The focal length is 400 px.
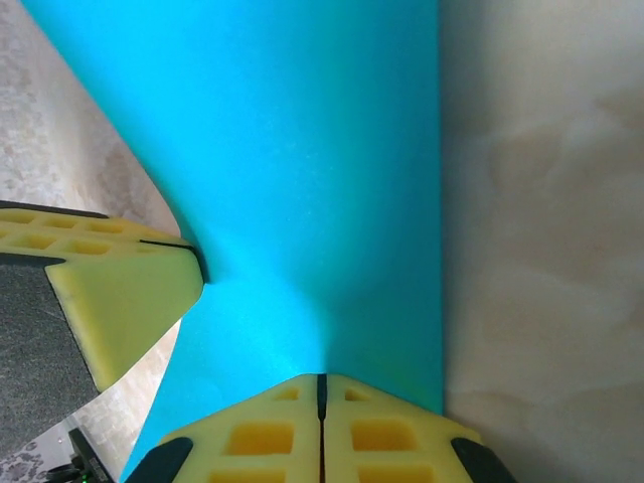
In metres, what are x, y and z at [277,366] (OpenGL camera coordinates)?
(-0.012, -0.033, -0.109)

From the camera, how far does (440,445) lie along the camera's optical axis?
6.1cm

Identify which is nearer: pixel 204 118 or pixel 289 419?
pixel 289 419

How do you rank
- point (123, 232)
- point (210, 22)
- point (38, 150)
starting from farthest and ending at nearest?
point (38, 150), point (123, 232), point (210, 22)

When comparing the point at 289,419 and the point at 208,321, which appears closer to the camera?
the point at 289,419

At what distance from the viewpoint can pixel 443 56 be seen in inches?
2.18

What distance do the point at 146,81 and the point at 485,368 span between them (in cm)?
11.7

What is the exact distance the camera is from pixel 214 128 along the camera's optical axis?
0.323ft

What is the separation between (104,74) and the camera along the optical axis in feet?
0.449

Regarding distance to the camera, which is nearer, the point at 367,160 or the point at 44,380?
the point at 367,160

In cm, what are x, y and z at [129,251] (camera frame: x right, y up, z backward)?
(-5.2, -0.1, -10.6)

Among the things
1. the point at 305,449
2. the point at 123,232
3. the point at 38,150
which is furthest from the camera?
the point at 38,150

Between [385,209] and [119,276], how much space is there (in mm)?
70

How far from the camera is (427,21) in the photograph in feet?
0.181

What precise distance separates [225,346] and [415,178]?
3.47 inches

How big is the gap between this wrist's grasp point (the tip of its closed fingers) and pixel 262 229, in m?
0.042

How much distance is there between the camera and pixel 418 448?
0.062 metres

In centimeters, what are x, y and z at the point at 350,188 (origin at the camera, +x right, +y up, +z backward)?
(0.5, 1.1, -7.4)

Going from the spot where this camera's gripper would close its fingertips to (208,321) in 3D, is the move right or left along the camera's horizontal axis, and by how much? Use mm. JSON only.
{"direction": "left", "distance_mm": 38}

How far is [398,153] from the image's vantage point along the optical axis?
0.212ft

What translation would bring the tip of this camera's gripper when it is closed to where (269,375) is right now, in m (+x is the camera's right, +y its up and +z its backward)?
(-0.016, -0.002, -0.020)

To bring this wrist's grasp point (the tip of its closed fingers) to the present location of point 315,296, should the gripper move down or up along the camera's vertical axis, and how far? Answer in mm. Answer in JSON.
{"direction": "up", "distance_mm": 24}

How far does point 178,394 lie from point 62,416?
0.174ft

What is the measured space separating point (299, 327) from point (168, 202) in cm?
6.5

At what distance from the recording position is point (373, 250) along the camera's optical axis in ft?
0.244

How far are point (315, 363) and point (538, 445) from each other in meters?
0.050

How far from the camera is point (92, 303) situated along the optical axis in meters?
0.093
